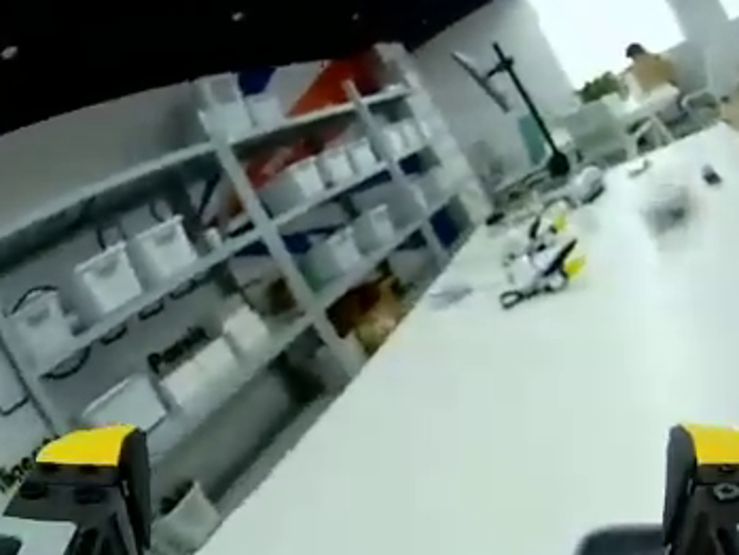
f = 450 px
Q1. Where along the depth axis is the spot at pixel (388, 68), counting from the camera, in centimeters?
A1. Looks like 455.9 centimeters.

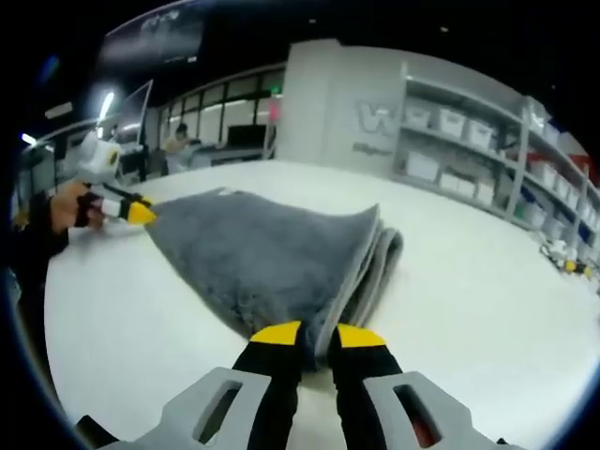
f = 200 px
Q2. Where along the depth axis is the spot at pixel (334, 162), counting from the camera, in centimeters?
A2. Looks like 268.7 centimeters.

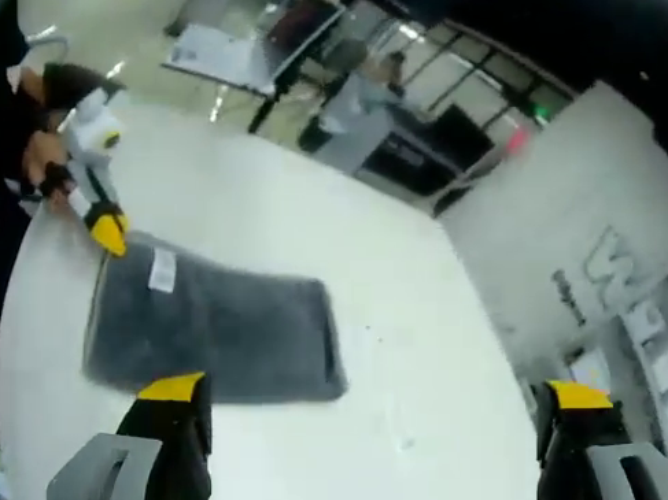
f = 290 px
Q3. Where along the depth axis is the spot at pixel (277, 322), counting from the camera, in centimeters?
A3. Looks like 38.7 centimeters.

